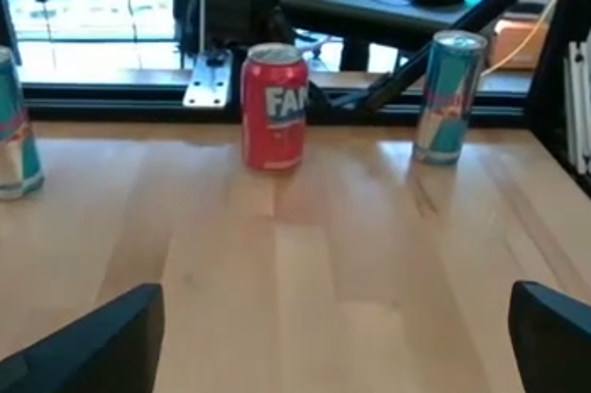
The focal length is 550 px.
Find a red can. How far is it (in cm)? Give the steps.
Position in the image: (273, 70)
Edges: (274, 43), (274, 170)
Size in pixels = 170 − 43 = 127 px
True size ≈ 12.7 cm
Distance from the camera = focal length × true size ÷ size in pixels = 550 × 12.7 ÷ 127 = 55.0 cm
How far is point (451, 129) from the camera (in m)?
0.581
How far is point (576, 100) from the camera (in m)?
0.619
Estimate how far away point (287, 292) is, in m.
0.438
